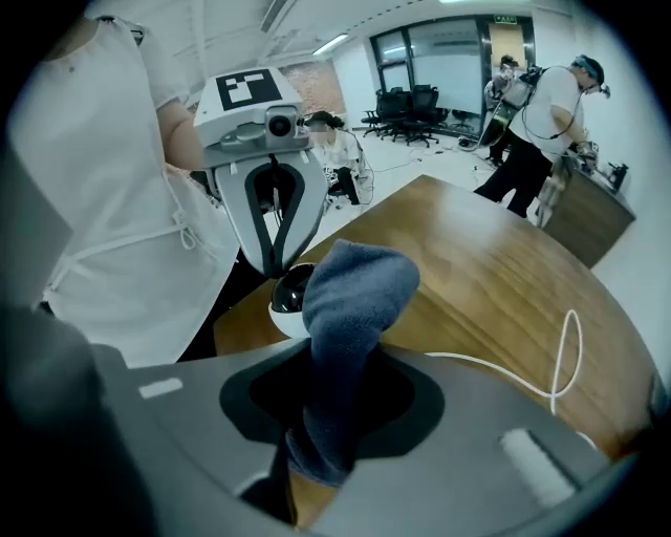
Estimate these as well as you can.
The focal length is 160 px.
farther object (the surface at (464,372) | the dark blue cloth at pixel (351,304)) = The dark blue cloth at pixel (351,304)
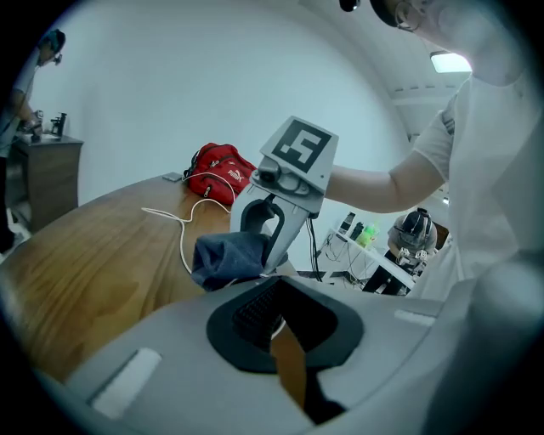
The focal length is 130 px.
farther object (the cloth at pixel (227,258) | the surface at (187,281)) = The surface at (187,281)
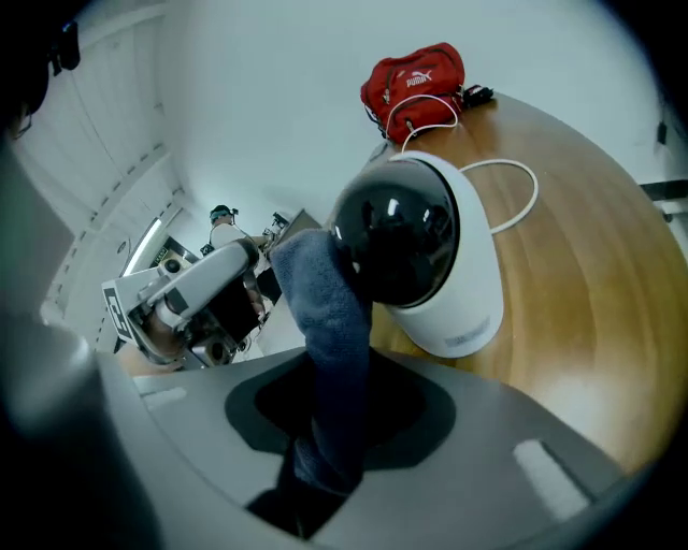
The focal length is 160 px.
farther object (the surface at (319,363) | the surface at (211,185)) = The surface at (211,185)
